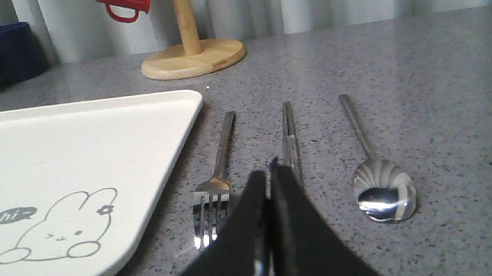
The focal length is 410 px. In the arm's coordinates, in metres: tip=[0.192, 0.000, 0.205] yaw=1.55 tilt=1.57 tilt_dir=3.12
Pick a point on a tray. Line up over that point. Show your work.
Tray: at (86, 166)
Spot straight below the gripper: below the image
Error right in the image: about -0.173 m
Error up in the image: about 0.208 m
Image right, in the arm's axes = (cos(yaw), sin(yaw)) = (cos(1.55), sin(1.55)) = (0.021, 1.000)
Image up, in the arm's axes = (-sin(yaw), cos(yaw)) = (-1.000, 0.021)
Move = error right * image right + error up * image up = -0.173 * (0.021, 1.000) + 0.208 * (-1.000, 0.021) = (-0.212, -0.169) m
New position = tip + move = (0.192, 0.000) + (-0.212, -0.169) = (-0.020, -0.169) m
Distance to move = sqrt((-0.212)^2 + (-0.169)^2) = 0.271 m
Lined up already (within 0.02 m)? 0.271 >= 0.02, so no
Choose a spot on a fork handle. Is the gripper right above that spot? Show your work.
Fork handle: at (222, 153)
Spot straight below the gripper: below the image
Error right in the image: about -0.055 m
Error up in the image: about 0.199 m
Image right, in the arm's axes = (cos(yaw), sin(yaw)) = (cos(1.55), sin(1.55)) = (0.021, 1.000)
Image up, in the arm's axes = (-sin(yaw), cos(yaw)) = (-1.000, 0.021)
Move = error right * image right + error up * image up = -0.055 * (0.021, 1.000) + 0.199 * (-1.000, 0.021) = (-0.200, -0.051) m
New position = tip + move = (0.192, 0.000) + (-0.200, -0.051) = (-0.008, -0.051) m
Distance to move = sqrt((-0.200)^2 + (-0.051)^2) = 0.206 m
Lined up (within 0.02 m)? 0.206 >= 0.02, so no
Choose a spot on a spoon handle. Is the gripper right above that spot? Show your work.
Spoon handle: at (345, 100)
Spot straight below the gripper: below the image
Error right in the image: about 0.059 m
Error up in the image: about 0.273 m
Image right, in the arm's axes = (cos(yaw), sin(yaw)) = (cos(1.55), sin(1.55)) = (0.021, 1.000)
Image up, in the arm's axes = (-sin(yaw), cos(yaw)) = (-1.000, 0.021)
Move = error right * image right + error up * image up = 0.059 * (0.021, 1.000) + 0.273 * (-1.000, 0.021) = (-0.272, 0.065) m
New position = tip + move = (0.192, 0.000) + (-0.272, 0.065) = (-0.080, 0.065) m
Distance to move = sqrt((-0.272)^2 + 0.065^2) = 0.280 m
Lined up (within 0.02 m)? 0.280 >= 0.02, so no
